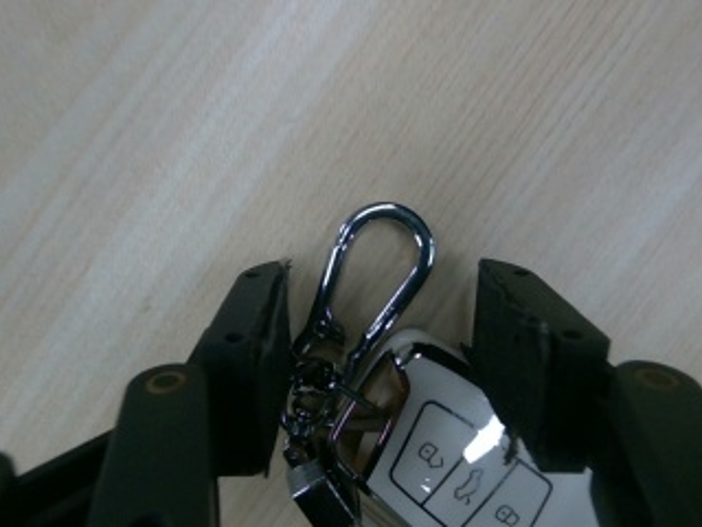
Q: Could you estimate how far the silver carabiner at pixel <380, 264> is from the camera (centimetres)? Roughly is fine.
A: 11 centimetres.
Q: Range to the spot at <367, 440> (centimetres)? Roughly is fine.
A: 9 centimetres.
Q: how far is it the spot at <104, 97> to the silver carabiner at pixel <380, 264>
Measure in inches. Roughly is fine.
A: 3 inches.
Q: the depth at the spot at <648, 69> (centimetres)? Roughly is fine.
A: 11 centimetres.
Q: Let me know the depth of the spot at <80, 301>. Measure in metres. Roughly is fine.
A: 0.11 metres.
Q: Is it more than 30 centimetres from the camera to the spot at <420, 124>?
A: No.
